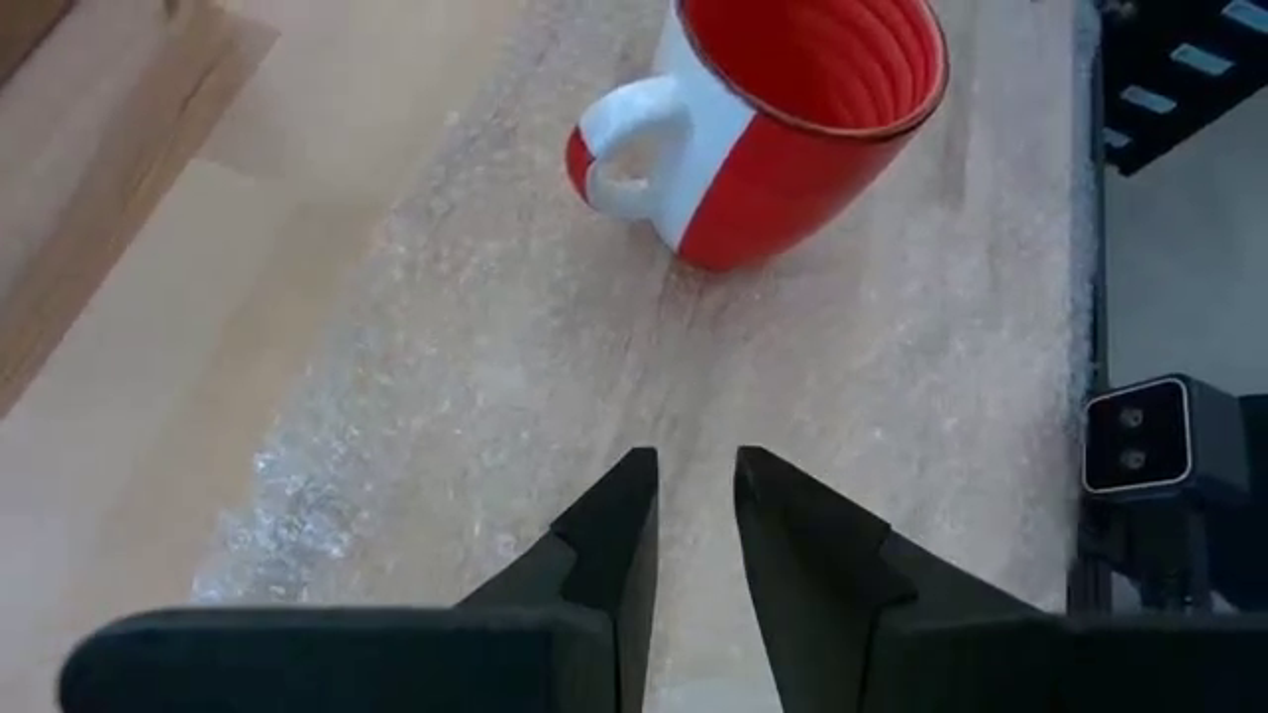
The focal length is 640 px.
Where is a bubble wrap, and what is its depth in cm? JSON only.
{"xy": [535, 349], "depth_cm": 25.5}
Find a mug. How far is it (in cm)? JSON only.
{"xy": [789, 92], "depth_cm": 24.6}
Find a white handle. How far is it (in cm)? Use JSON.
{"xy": [640, 109], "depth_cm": 20.0}
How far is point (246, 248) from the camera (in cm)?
24.4
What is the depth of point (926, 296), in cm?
30.6
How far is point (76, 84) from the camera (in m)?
0.250
